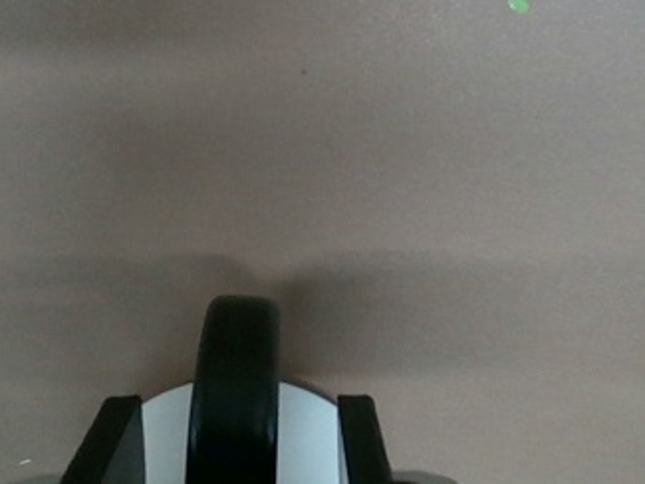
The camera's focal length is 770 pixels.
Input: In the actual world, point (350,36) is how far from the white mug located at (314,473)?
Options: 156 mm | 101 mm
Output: 101 mm
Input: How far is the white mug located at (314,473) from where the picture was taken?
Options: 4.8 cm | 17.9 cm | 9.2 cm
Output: 17.9 cm
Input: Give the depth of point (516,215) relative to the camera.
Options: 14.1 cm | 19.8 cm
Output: 19.8 cm
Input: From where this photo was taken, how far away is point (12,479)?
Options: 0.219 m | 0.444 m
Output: 0.219 m
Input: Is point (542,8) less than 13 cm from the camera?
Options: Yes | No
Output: No
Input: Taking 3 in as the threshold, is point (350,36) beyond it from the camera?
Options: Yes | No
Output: Yes
